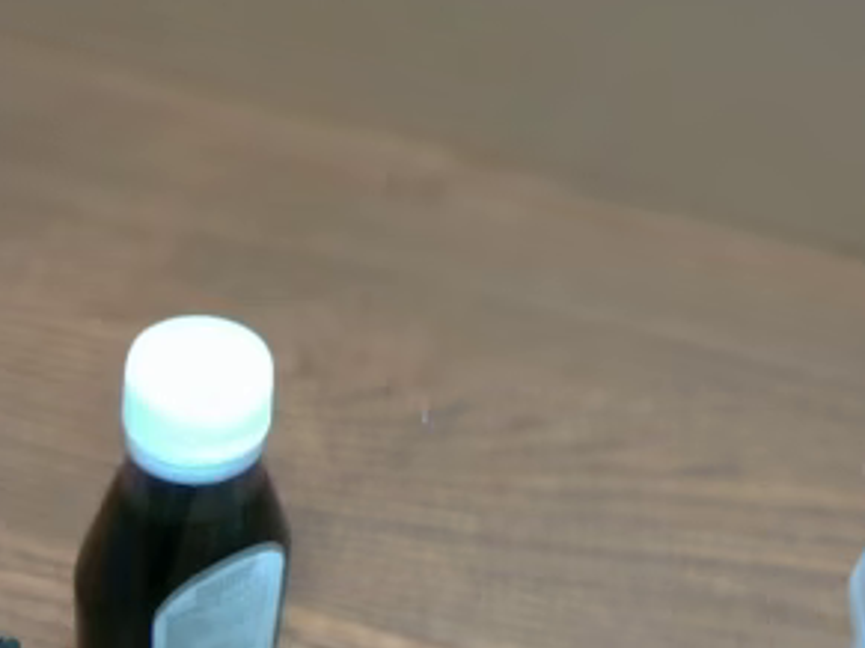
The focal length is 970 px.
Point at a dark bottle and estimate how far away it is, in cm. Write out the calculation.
Pixel: (188, 542)
Opposite edges: (87, 535), (286, 535)
Size in the image = 286 - 87 = 199 px
Real size ≈ 4.3 cm
Distance = focal length · real size / size in the image = 970 · 4.3 / 199 = 21.0 cm
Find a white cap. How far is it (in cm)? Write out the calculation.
Pixel: (200, 370)
Opposite edges: (197, 316), (197, 483)
Size in the image = 483 - 316 = 167 px
Real size ≈ 3.5 cm
Distance = focal length · real size / size in the image = 970 · 3.5 / 167 = 20.3 cm
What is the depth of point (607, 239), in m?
0.543
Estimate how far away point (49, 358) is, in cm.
35.5
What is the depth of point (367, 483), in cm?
33.9
